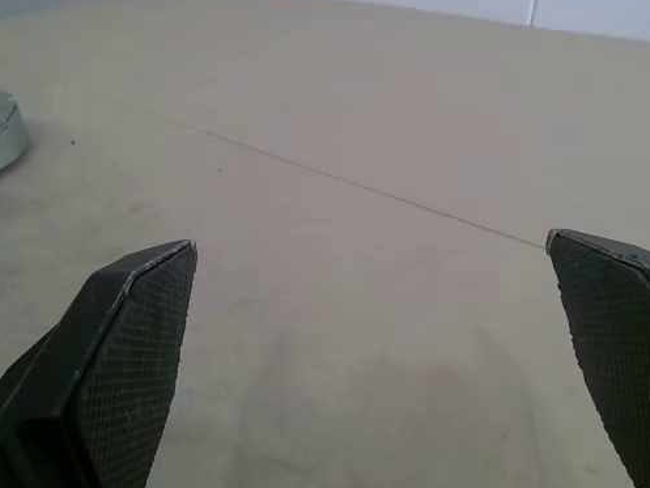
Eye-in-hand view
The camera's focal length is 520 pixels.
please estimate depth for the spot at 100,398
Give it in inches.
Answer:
2.5 inches.
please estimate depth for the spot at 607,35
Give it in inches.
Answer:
18.0 inches.
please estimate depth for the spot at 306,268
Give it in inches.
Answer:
9.3 inches.
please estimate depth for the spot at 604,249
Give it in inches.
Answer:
3.3 inches.
